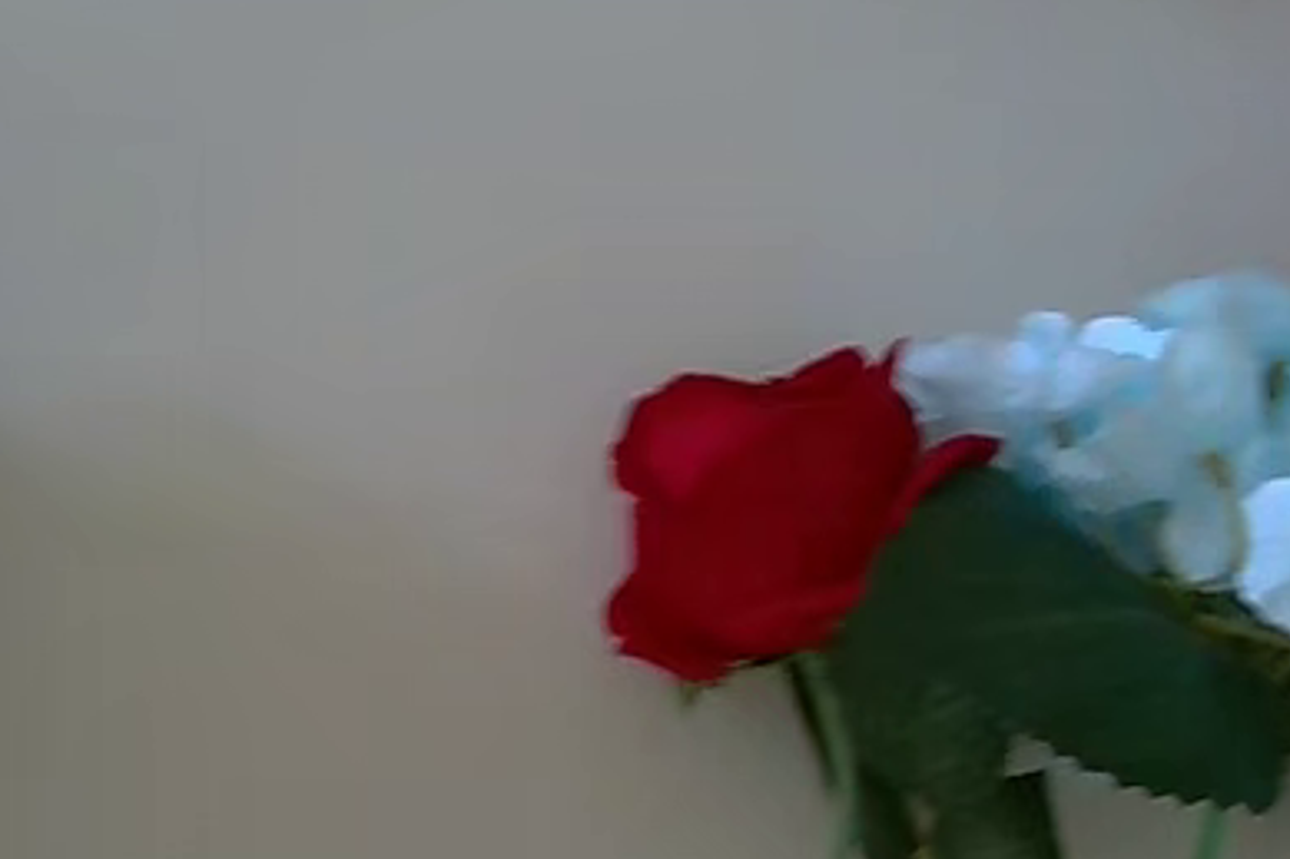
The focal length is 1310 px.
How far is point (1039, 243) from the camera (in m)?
0.34
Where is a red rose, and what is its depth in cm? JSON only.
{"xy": [737, 519], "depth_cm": 27.1}
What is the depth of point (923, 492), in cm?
26.8
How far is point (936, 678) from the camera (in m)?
0.26
